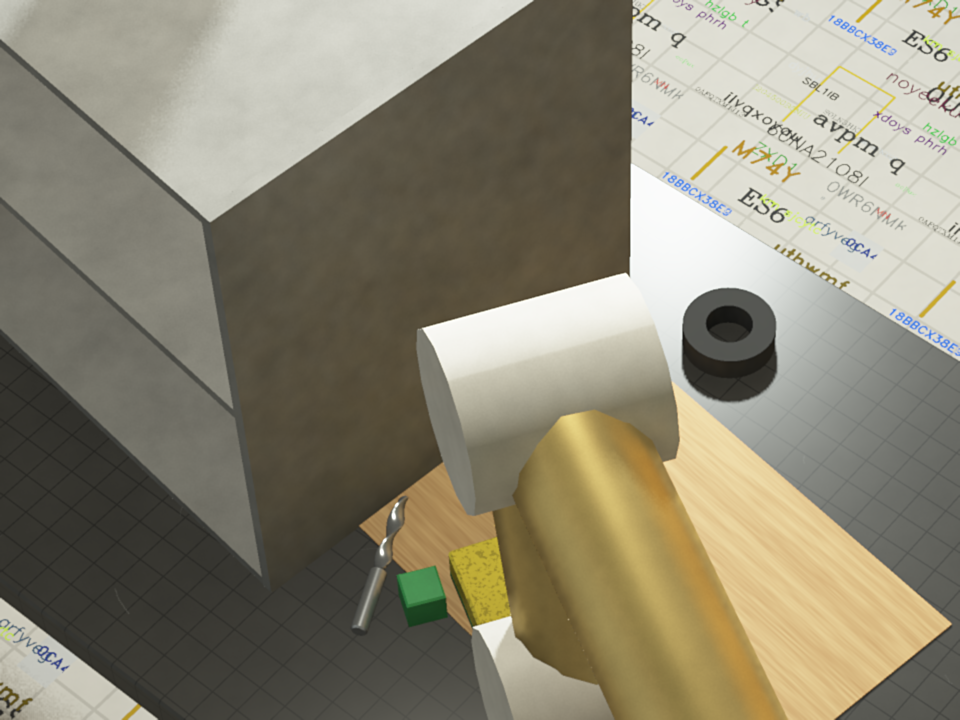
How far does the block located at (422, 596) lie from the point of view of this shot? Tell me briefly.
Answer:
About 1.85 m from the camera.
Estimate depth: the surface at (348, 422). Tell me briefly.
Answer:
1.83 m or so.
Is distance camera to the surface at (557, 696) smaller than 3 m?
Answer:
yes
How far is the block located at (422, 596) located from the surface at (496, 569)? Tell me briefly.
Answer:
approx 0.05 m
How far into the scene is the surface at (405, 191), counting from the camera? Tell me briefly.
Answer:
It's about 1.72 m away.
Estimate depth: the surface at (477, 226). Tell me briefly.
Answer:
It's about 1.80 m away.
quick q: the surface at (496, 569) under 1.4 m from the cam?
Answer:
no
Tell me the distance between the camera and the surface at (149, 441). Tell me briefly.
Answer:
The surface at (149, 441) sits about 1.96 m away.
